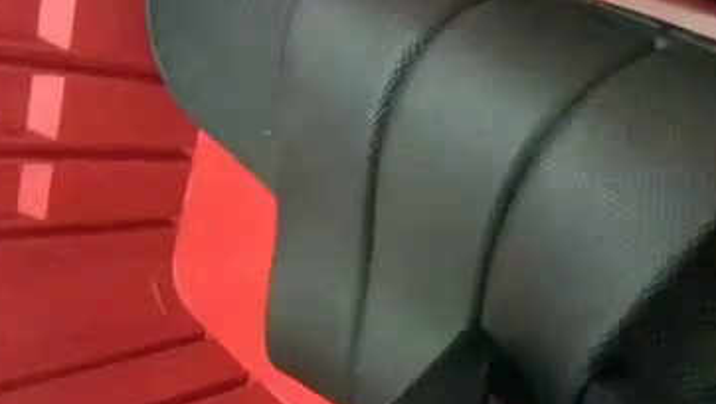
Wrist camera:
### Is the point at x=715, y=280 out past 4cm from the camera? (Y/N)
Y

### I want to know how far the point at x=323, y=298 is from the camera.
Approximately 12.9cm.

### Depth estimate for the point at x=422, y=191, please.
Close to 10.6cm.

